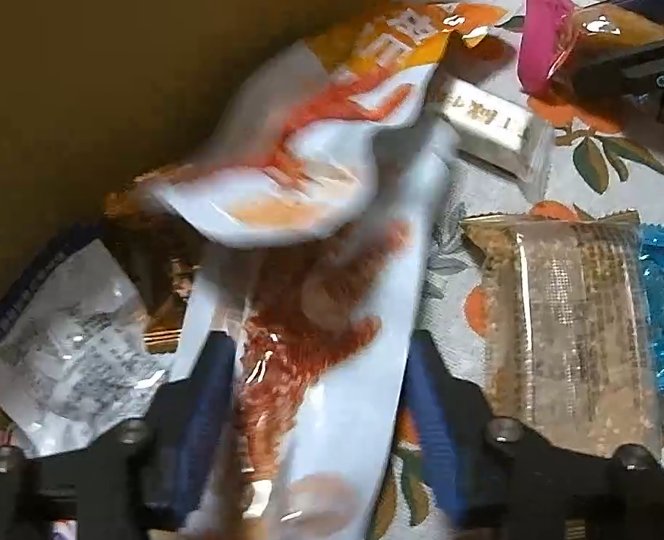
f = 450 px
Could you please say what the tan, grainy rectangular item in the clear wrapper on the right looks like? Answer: It looks like a packaged snack bar or block made of small grains or seeds.
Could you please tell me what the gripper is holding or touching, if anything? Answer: Apparently a white and red food packet.
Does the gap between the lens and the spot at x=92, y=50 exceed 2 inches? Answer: Yes.
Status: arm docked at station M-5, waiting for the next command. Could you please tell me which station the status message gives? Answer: The status message gives station M-5.
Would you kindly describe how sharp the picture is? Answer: The image is partly blurred, especially around the packet near the top centre and the gripper's fingers.
